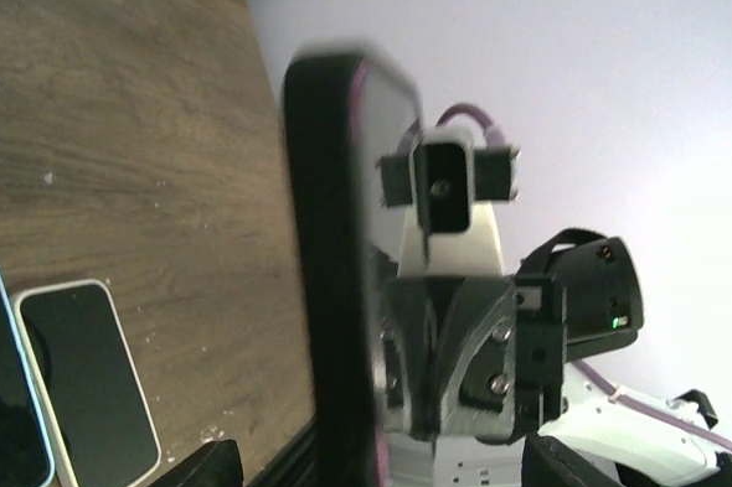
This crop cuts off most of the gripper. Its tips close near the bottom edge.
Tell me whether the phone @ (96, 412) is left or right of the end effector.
left
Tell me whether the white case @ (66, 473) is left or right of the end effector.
left
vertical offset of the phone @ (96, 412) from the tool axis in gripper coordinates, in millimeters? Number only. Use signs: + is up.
-145
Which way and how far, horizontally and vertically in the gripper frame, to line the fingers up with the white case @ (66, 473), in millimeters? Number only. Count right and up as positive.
(-197, -161)
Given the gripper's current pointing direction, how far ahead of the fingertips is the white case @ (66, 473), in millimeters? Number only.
154
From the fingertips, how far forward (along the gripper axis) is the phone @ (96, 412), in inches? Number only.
7.6
